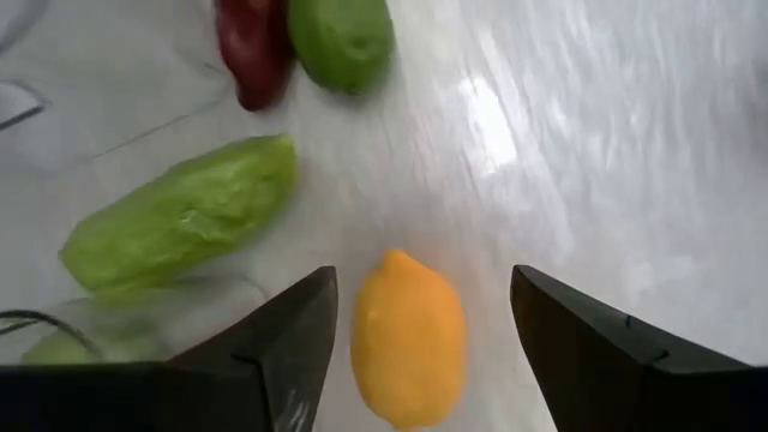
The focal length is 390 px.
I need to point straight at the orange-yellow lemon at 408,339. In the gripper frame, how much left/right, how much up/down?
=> Left 0.1 inches, down 1.5 inches
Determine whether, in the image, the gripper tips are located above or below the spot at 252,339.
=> Above
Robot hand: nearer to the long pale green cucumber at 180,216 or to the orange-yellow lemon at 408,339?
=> The orange-yellow lemon
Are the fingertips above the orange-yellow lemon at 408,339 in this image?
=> Yes
